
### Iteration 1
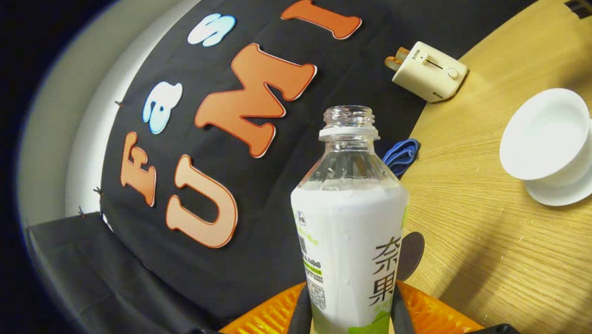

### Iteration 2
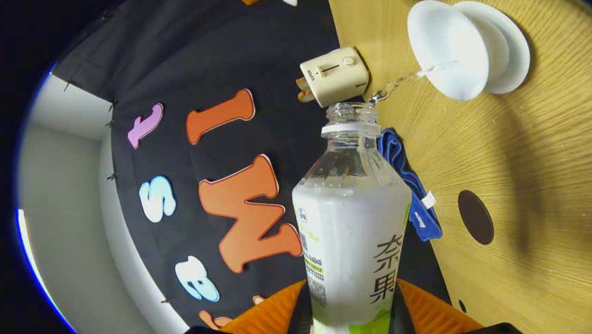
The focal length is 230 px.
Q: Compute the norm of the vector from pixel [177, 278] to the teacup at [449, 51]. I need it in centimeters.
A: 121.6 cm
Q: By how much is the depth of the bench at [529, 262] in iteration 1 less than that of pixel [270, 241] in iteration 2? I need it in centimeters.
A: 59.2 cm
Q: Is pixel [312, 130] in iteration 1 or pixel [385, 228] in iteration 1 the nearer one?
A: Pixel [385, 228] in iteration 1
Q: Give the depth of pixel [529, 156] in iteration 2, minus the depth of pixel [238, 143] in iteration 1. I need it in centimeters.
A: -59.0 cm
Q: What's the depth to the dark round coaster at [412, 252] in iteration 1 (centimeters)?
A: 26.1 cm
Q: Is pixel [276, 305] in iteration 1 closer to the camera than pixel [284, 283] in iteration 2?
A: Yep
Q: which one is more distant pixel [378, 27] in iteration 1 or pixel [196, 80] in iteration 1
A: Pixel [196, 80] in iteration 1
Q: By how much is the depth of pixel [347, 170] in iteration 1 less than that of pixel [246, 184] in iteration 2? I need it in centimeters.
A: 62.8 cm
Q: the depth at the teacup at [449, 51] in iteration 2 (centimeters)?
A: 11.8 cm
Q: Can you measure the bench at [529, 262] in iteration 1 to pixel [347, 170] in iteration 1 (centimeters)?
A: 16.1 cm
